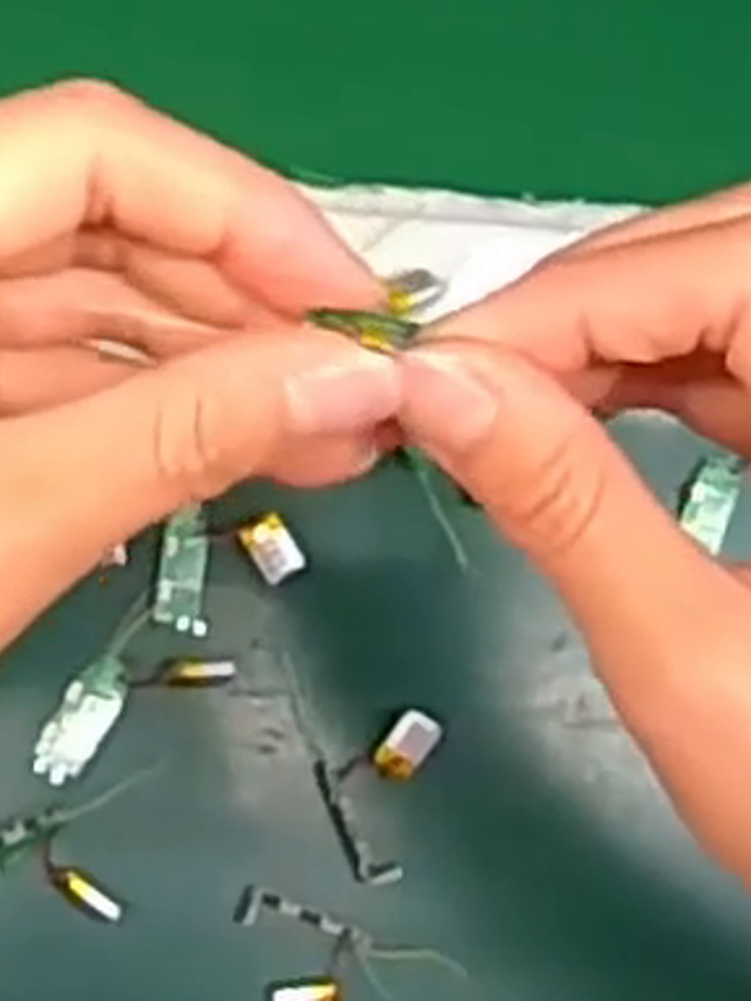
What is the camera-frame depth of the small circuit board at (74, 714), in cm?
40.0
